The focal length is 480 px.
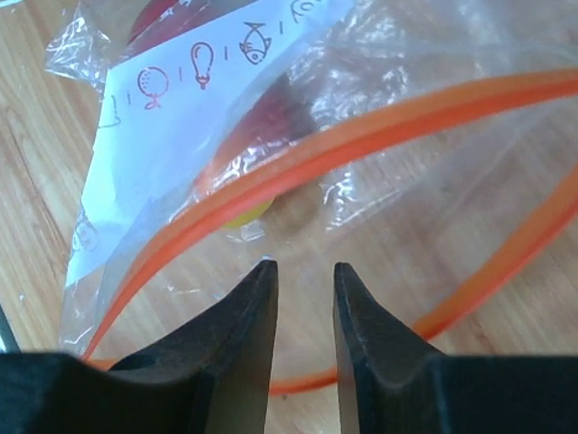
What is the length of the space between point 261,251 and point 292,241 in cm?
1.9

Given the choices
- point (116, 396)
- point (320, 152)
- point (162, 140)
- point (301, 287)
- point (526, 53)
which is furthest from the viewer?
point (301, 287)

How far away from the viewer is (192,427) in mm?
62

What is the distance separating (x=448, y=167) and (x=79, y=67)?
187 millimetres

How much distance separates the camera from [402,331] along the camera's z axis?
9.0cm

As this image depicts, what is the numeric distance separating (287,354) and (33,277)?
181 mm

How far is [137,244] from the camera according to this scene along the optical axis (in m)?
0.15

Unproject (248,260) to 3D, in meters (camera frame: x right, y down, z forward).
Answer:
(-0.021, 0.024, 0.265)

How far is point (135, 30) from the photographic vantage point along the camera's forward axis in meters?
0.23

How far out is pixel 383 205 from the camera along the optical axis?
238 millimetres

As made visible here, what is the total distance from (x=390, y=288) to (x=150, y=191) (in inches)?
5.33

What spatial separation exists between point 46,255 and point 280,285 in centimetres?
16.5

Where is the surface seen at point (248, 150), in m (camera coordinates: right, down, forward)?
(-0.010, -0.018, 0.129)

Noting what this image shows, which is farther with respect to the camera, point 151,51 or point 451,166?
point 451,166

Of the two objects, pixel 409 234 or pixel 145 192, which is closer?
pixel 145 192

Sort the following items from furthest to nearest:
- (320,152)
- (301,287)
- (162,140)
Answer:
(301,287) > (162,140) > (320,152)

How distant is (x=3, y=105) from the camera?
0.34 metres

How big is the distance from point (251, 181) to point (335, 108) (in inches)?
5.84

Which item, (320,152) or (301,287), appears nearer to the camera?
(320,152)

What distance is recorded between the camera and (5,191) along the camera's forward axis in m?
0.34

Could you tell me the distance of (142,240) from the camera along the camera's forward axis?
148 mm

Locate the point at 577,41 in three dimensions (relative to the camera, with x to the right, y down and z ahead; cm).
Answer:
(13.0, -7.9, 20.6)

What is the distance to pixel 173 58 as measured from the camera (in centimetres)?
14.3
